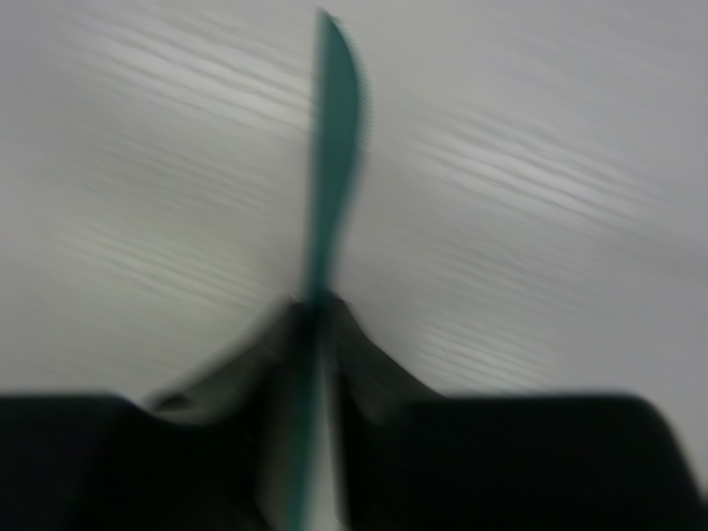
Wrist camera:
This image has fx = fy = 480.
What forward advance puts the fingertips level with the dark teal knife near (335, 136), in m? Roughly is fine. approx. 0.03m
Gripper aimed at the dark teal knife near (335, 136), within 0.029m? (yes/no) no
